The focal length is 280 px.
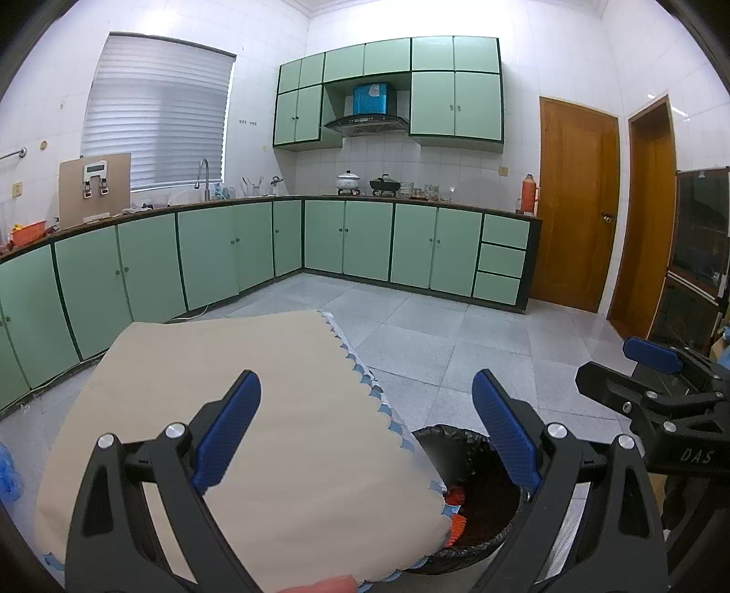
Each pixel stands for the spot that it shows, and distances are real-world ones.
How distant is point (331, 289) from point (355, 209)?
2.423 feet

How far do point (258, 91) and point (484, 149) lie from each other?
7.786ft

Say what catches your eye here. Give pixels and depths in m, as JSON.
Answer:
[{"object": "bin", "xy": [461, 444], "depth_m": 0.569}]

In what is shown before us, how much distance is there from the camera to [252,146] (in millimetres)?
2409

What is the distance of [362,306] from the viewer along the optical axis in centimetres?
208.7

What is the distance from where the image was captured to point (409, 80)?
6.592ft

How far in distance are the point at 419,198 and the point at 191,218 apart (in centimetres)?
178.4

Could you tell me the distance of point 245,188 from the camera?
96.86 inches

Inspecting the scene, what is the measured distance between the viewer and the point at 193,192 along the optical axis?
67.03 inches

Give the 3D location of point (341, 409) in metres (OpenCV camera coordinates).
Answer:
(-0.038, 0.157, 0.380)

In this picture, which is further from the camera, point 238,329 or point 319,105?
point 319,105

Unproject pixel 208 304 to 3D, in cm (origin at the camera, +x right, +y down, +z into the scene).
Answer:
(-116.0, 3.3, 181.3)

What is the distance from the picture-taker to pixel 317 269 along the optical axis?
274.7 centimetres

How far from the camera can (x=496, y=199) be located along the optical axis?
232.8 cm

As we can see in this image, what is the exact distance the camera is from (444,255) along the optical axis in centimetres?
217.7

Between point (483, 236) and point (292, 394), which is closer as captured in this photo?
point (292, 394)

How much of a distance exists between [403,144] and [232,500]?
295.7 centimetres
